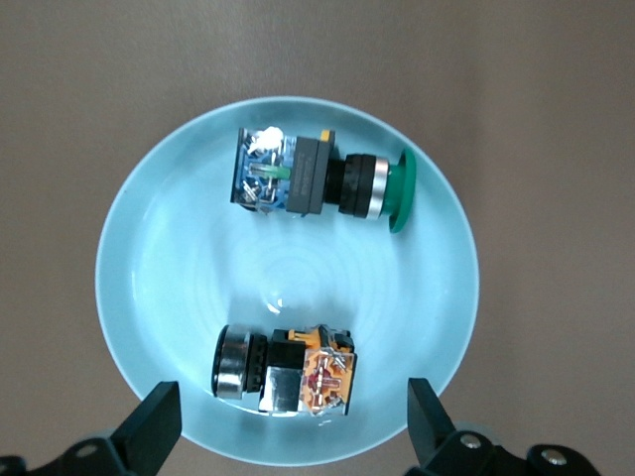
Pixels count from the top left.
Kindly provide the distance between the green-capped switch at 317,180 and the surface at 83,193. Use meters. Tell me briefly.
Best guess: 0.124 metres.

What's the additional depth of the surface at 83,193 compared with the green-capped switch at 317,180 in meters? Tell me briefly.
by 0.030 metres

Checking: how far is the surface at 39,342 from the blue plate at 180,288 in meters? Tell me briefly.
approx 0.086 metres

